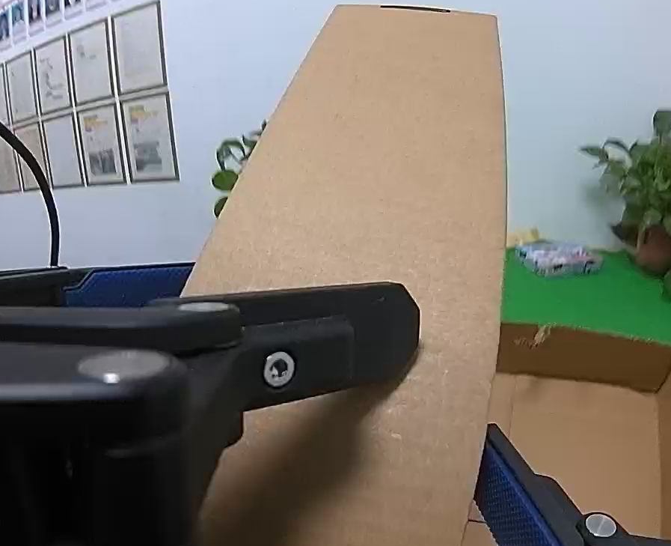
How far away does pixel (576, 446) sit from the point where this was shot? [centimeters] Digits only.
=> 38.7
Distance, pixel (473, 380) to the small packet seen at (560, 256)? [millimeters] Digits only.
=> 1037
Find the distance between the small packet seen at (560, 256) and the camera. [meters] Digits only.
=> 1.013
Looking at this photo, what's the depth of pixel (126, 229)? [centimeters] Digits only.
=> 176.0
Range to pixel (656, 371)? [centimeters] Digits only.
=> 39.0
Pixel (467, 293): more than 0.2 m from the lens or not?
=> nope
